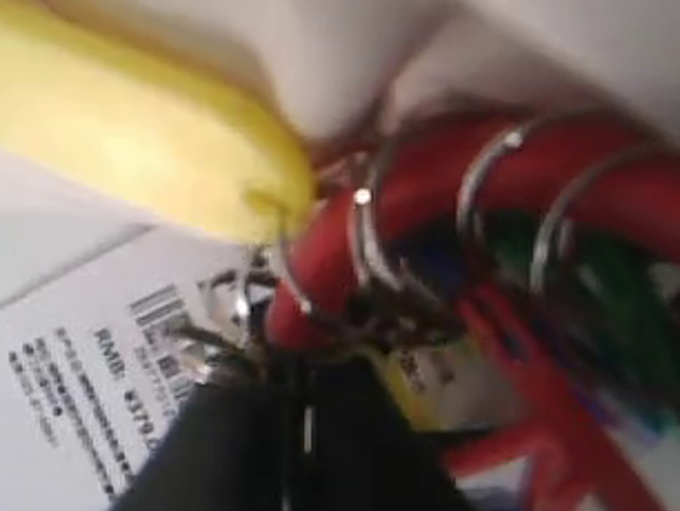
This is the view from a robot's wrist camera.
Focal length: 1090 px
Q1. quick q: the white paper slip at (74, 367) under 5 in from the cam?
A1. no

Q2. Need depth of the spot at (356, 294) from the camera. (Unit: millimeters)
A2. 112 mm

